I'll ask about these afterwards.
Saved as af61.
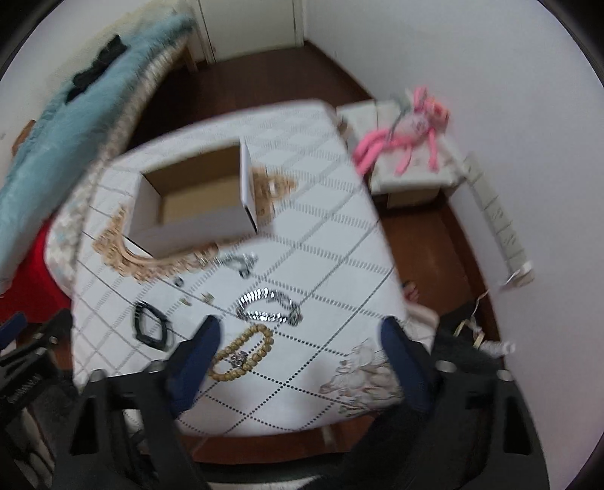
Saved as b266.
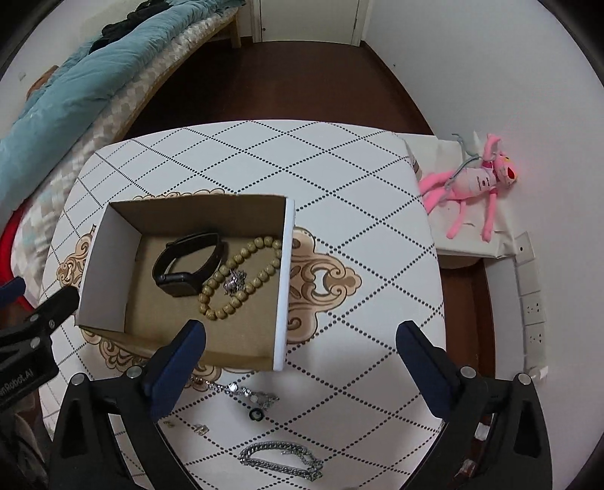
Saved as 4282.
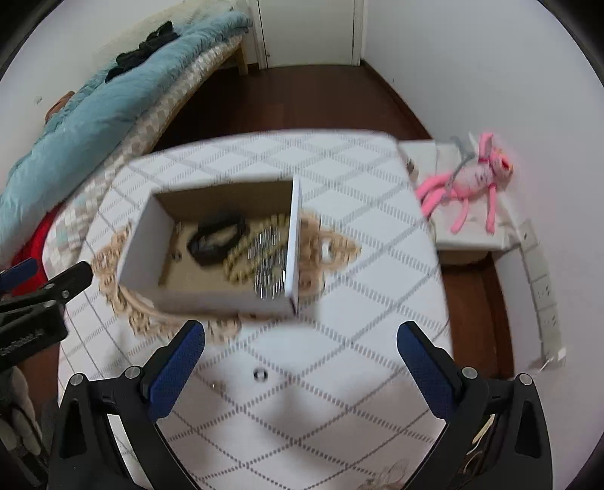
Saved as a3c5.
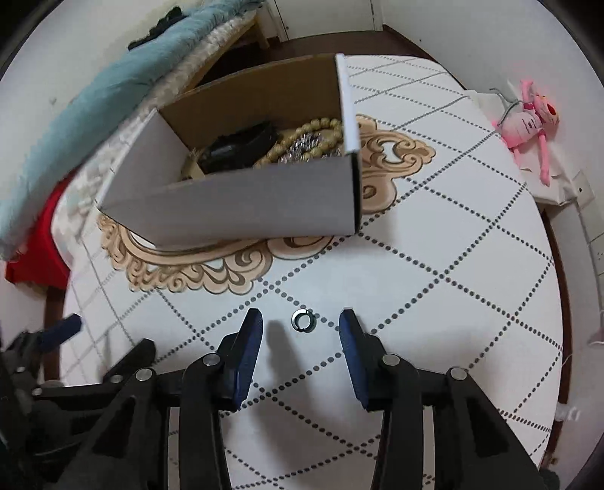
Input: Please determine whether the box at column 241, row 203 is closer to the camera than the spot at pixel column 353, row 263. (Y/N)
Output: Y
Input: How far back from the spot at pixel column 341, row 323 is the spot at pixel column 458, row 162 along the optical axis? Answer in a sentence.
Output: Compared with the spot at pixel column 341, row 323, the spot at pixel column 458, row 162 is farther from the lens by 3.2 cm.
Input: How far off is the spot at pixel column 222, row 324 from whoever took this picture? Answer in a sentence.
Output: The spot at pixel column 222, row 324 is at a depth of 14.4 cm.
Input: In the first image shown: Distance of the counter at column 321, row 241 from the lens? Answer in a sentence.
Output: Measured from the camera, the counter at column 321, row 241 is 30.9 cm away.
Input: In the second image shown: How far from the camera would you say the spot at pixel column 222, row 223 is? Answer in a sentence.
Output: The depth of the spot at pixel column 222, row 223 is 20.0 cm.
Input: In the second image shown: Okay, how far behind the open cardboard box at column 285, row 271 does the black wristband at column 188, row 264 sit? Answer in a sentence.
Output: The depth gap between the open cardboard box at column 285, row 271 and the farther black wristband at column 188, row 264 is 7.0 cm.
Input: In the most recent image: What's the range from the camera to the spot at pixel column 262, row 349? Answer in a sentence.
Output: The camera is separated from the spot at pixel column 262, row 349 by 13.2 cm.
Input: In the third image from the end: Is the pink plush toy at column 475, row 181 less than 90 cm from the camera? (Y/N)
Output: Y
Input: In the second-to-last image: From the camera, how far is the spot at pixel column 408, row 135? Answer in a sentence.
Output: The depth of the spot at pixel column 408, row 135 is 104.9 cm.
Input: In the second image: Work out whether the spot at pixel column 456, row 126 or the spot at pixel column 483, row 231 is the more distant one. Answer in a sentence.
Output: Comparing how far the spot at pixel column 456, row 126 and the spot at pixel column 483, row 231 are from the camera, the farther is the spot at pixel column 456, row 126.
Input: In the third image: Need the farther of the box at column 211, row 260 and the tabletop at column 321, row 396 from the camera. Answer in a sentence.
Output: Between the box at column 211, row 260 and the tabletop at column 321, row 396, the greater distance from the camera belongs to the box.
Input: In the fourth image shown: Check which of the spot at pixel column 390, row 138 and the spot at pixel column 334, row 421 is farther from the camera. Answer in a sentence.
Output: Given the spot at pixel column 390, row 138 and the spot at pixel column 334, row 421, the farther one from the lens is the spot at pixel column 390, row 138.
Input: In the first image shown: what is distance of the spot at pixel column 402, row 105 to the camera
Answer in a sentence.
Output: The depth of the spot at pixel column 402, row 105 is 69.6 cm.
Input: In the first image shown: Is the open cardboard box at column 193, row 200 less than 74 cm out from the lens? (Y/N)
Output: Y
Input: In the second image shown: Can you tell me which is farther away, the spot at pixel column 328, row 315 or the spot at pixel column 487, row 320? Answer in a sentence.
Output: For the spot at pixel column 328, row 315 versus the spot at pixel column 487, row 320, the deeper object is the spot at pixel column 487, row 320.
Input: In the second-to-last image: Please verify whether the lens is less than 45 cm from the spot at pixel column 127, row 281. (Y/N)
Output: Y
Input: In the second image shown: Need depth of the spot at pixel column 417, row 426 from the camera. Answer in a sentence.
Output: The camera is separated from the spot at pixel column 417, row 426 by 16.6 cm.
